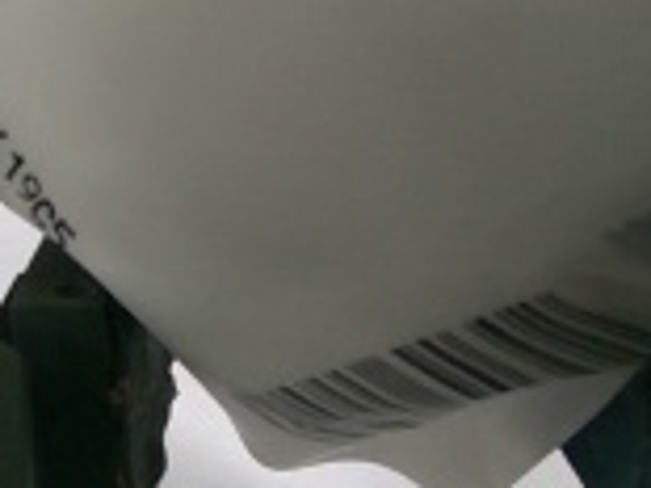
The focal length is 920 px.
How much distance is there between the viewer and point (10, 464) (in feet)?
0.201

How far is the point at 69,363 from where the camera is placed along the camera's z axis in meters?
0.076

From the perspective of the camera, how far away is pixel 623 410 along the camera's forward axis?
0.083m

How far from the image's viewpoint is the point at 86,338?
75 millimetres

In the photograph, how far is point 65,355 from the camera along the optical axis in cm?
7.5

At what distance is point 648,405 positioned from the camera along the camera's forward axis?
78 mm

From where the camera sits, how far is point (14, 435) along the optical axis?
6.4 centimetres
